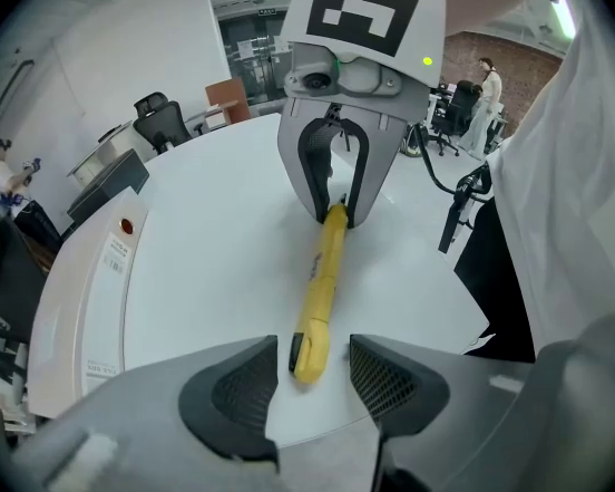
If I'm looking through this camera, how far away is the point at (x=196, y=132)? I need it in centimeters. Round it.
158 cm.
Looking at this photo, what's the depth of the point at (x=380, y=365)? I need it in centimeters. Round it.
7 cm.
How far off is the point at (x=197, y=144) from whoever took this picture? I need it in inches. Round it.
17 in.
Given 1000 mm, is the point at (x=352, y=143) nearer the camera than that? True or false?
False.
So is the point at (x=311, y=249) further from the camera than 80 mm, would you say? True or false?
True.
